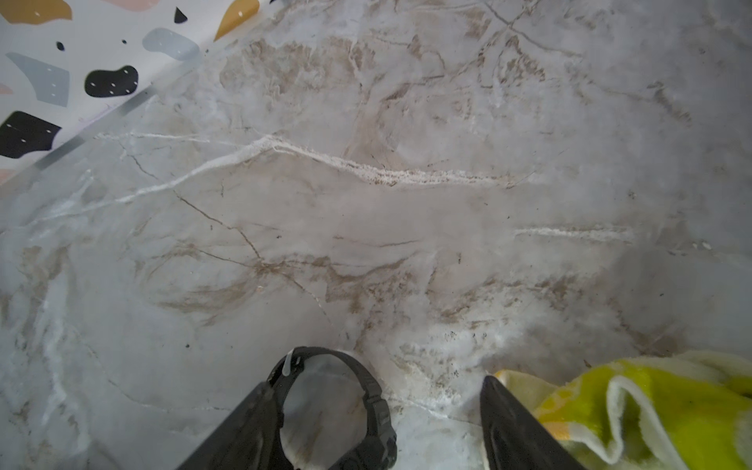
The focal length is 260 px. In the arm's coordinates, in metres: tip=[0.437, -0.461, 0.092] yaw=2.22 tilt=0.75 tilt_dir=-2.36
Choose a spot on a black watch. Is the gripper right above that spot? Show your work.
Black watch: at (376, 407)
Going straight down, the gripper lands at: (386, 362)
Error right in the image ≈ -0.004 m
Error up in the image ≈ -0.018 m
Image right, in the arm's axes = (cos(yaw), sin(yaw)) = (cos(2.22), sin(2.22)) = (-0.605, 0.797)
Image up, in the arm's axes = (-sin(yaw), cos(yaw)) = (-0.797, -0.605)
Move = error right × image right + error up × image up = -0.004 × (-0.605, 0.797) + (-0.018) × (-0.797, -0.605) = (0.017, 0.008) m
Goal = tip + move = (0.437, -0.461) + (0.017, 0.008) = (0.454, -0.453) m
Length of the move = √(0.017² + 0.008²) = 0.019 m
Lined up (within 0.02 m)? 0.019 < 0.02, so yes
